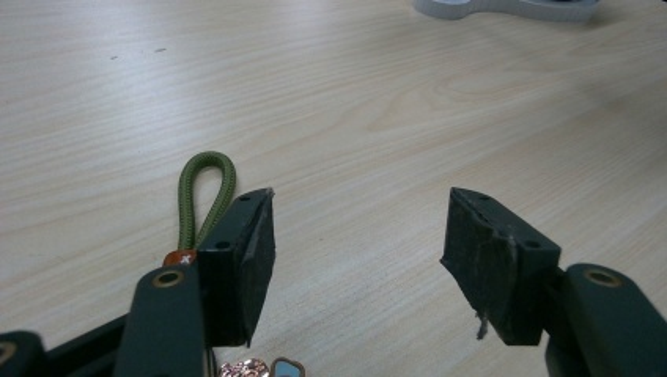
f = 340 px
Q: Can you tell how far the spot at (433, 258) is from the camera?
A: ~0.165 m
Q: How much extra distance from the camera does the spot at (578, 150) have compared with the green lanyard at (198, 195)?
A: ~0.052 m
Q: Not the pixel distance, the real one: how far is the green lanyard at (198, 195) from the spot at (529, 57)?
A: ~0.310 m
Q: Figure out whether the spot at (529, 57) or the spot at (628, 217) is nearer the camera.
A: The spot at (628, 217)
Q: distance from camera to the spot at (99, 54)?
A: ~0.251 m
Q: The spot at (365, 209) is how far from the camera?
A: ~0.181 m
Q: Please tell me the depth of the spot at (103, 189) as seen from the camera.
A: ~0.173 m
